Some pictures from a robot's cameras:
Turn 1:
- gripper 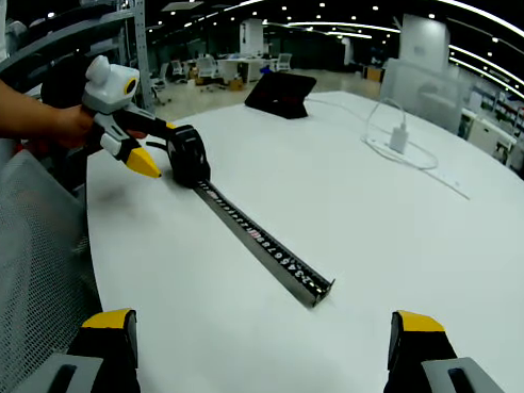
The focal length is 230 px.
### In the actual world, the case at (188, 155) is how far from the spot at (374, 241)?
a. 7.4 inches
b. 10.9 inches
b. 10.9 inches

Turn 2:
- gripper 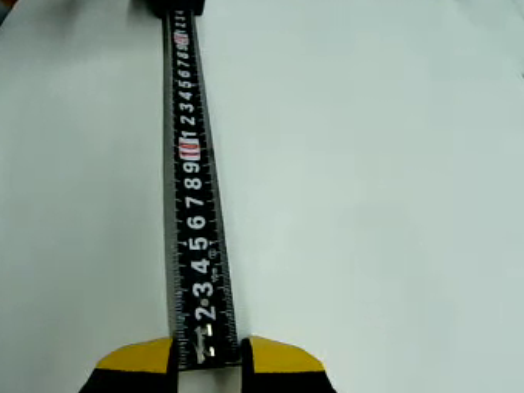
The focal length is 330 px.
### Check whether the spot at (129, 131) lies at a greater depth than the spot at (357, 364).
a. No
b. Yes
b. Yes

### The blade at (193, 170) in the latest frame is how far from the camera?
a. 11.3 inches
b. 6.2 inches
b. 6.2 inches

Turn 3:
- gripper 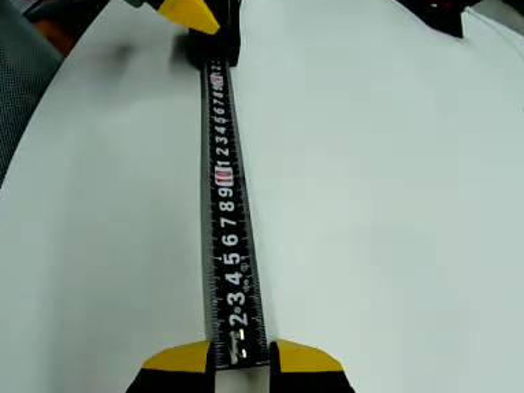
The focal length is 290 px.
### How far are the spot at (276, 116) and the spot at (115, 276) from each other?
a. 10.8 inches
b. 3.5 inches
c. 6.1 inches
c. 6.1 inches

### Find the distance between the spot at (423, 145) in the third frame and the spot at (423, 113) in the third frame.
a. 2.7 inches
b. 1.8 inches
b. 1.8 inches

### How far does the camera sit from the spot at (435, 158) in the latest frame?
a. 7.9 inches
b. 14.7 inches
a. 7.9 inches

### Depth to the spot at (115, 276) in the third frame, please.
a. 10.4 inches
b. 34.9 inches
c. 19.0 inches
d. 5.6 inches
d. 5.6 inches

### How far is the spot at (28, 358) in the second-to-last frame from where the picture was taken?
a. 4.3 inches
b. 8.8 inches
a. 4.3 inches

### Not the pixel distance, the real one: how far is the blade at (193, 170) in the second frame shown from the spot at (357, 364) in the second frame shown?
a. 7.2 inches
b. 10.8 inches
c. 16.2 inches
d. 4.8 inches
d. 4.8 inches

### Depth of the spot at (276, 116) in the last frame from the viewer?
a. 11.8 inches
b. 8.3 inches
b. 8.3 inches

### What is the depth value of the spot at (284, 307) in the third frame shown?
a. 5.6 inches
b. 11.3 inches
a. 5.6 inches

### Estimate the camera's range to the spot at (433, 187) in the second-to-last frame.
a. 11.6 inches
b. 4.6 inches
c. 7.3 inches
c. 7.3 inches

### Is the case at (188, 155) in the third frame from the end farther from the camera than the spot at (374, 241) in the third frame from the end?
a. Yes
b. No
a. Yes

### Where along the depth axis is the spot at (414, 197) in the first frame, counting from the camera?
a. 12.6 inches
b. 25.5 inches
a. 12.6 inches

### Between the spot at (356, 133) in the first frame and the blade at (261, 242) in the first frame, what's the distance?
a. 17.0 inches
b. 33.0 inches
a. 17.0 inches

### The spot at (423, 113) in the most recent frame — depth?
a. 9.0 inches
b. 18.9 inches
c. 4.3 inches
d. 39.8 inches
a. 9.0 inches

